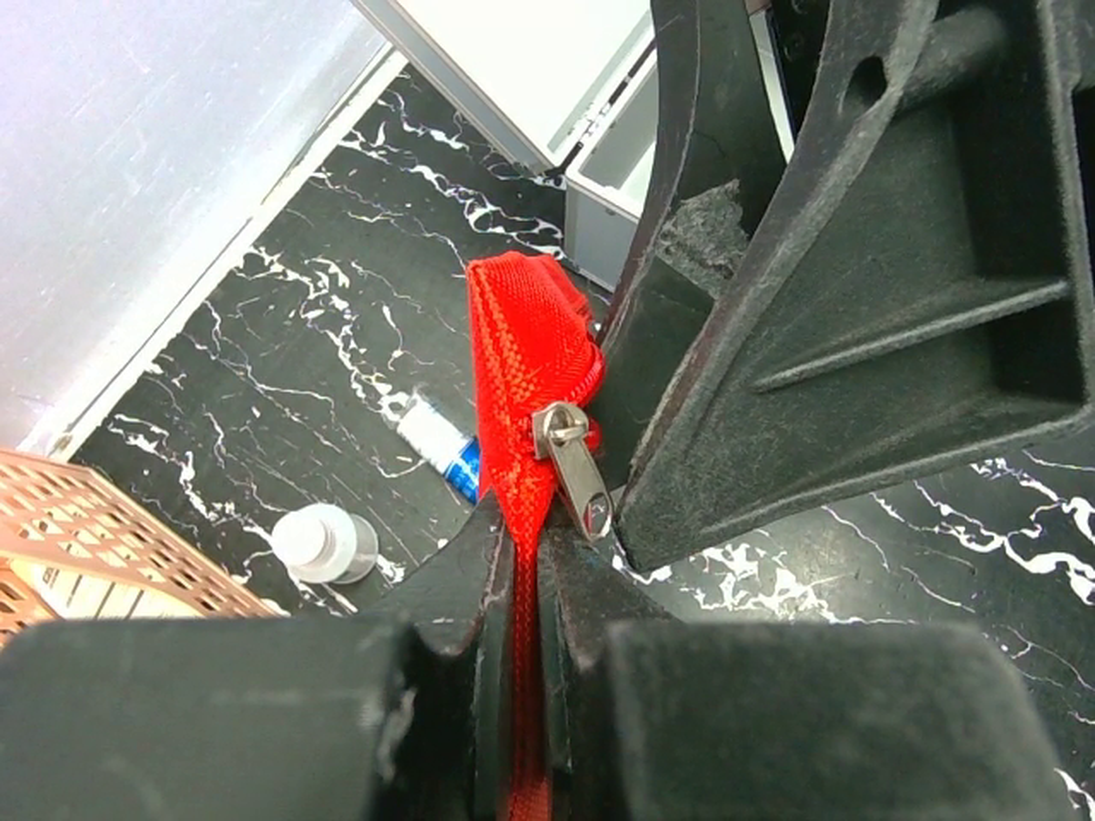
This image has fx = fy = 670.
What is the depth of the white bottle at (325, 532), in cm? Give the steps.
True size ≈ 4.4 cm
Edges: (325, 505), (325, 582)
Apparent size = 582 - 505 = 77 px
Distance from the camera = focal length * true size / apparent size = 670 * 4.4 / 77 = 38.3 cm
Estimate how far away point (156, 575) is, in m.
0.377
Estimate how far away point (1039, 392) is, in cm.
11.1
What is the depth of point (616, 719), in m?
0.032
